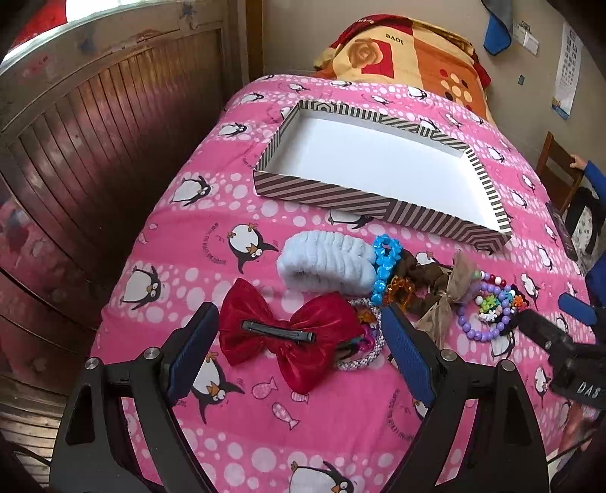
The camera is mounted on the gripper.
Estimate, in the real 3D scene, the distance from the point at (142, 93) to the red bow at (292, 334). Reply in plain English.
A string stretched from the point at (142, 93) to the red bow at (292, 334) would measure 44.4 centimeters.

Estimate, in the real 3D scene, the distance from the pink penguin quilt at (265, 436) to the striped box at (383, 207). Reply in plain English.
A string stretched from the pink penguin quilt at (265, 436) to the striped box at (383, 207) would measure 23.5 centimeters.

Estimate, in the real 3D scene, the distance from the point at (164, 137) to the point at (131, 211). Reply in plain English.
A string stretched from the point at (164, 137) to the point at (131, 211) would measure 17.4 centimeters.

